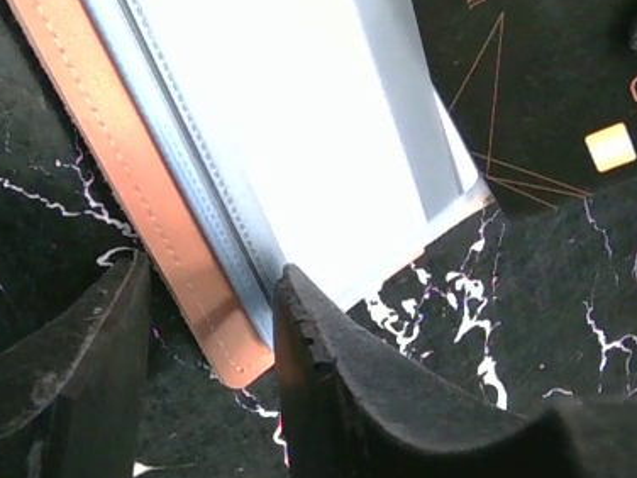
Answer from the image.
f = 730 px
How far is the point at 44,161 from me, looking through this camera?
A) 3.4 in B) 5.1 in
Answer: B)
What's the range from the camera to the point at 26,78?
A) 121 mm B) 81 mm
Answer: A)
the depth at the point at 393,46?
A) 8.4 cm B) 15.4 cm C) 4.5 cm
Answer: B)
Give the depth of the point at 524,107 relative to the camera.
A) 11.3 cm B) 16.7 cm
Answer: B)
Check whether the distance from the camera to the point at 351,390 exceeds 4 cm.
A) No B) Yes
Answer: B)
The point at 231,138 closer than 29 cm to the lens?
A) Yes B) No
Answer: A)
